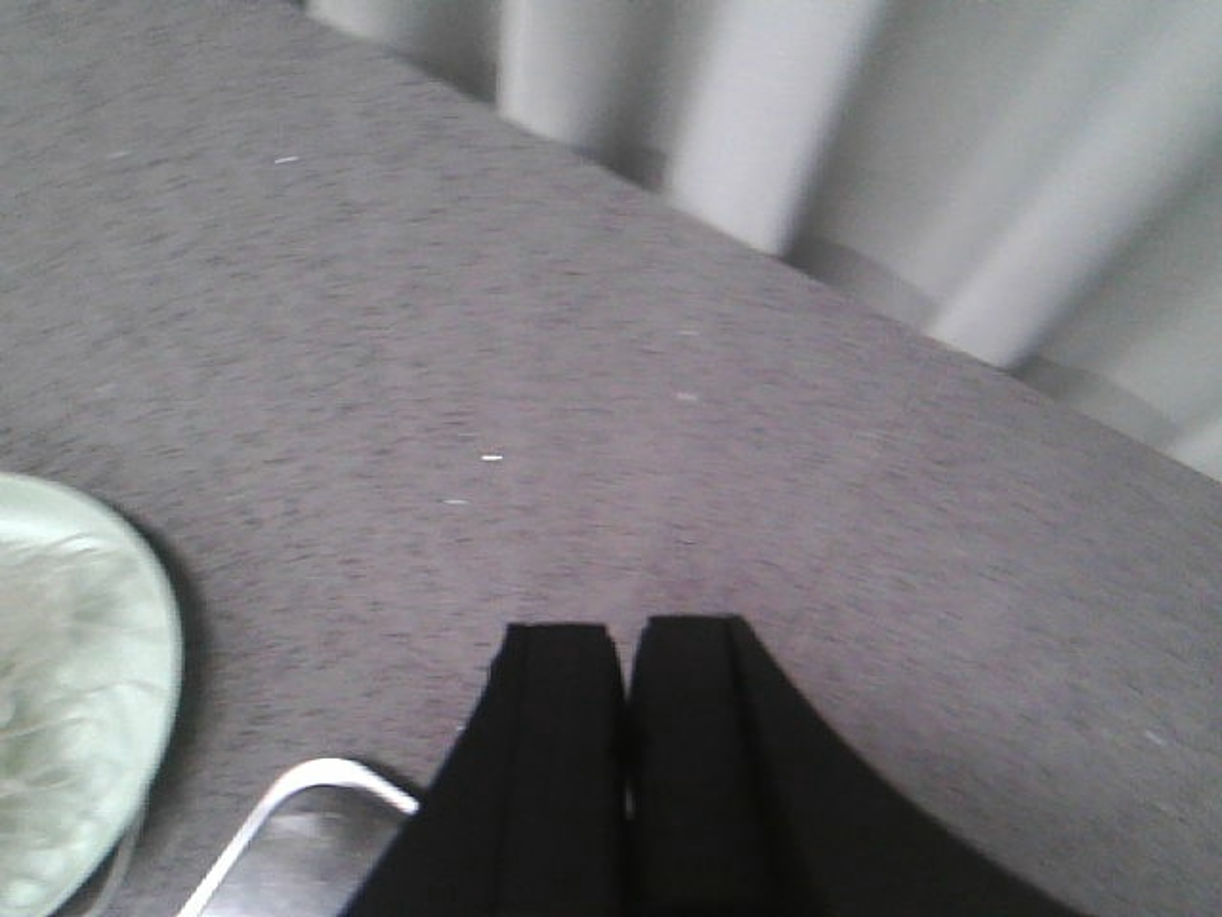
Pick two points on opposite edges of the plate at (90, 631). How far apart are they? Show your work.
Real size ≈ 13.5 cm
Edges: (90, 499), (90, 874)
Size in pixels = 874 − 499 = 375 px
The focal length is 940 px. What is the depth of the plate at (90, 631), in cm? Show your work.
Depth = focal length × real size / size in pixels = 940 × 13.5 / 375 = 33.8 cm
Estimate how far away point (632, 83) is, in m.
0.491
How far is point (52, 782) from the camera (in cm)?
33.6
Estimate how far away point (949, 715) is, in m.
0.390
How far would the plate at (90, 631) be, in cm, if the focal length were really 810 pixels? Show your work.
Depth = focal length × real size / size in pixels = 810 × 13.5 / 375 = 29.2 cm
